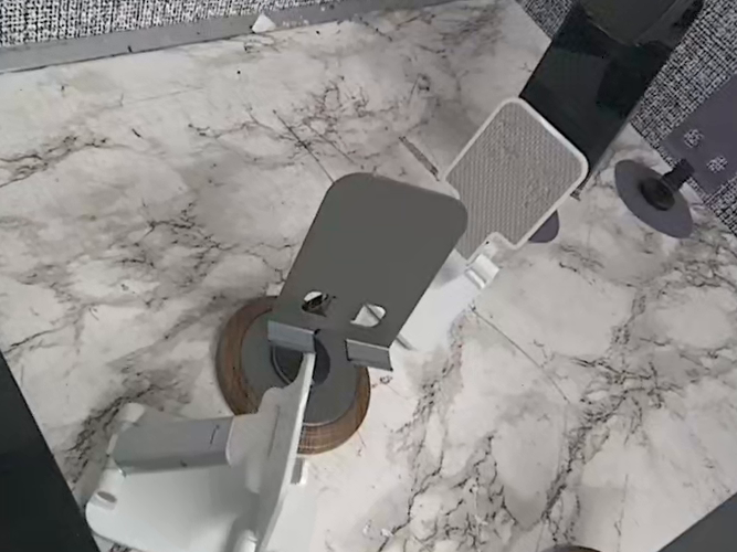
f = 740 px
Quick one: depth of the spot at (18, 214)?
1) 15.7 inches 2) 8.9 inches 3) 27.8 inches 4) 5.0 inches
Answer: 1
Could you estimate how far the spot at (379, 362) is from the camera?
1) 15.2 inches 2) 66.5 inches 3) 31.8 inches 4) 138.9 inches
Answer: 1
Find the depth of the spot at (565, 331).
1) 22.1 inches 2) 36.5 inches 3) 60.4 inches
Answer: 1
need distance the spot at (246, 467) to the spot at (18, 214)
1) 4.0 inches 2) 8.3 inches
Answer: 2
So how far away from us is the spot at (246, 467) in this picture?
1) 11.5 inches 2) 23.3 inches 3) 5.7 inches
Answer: 1
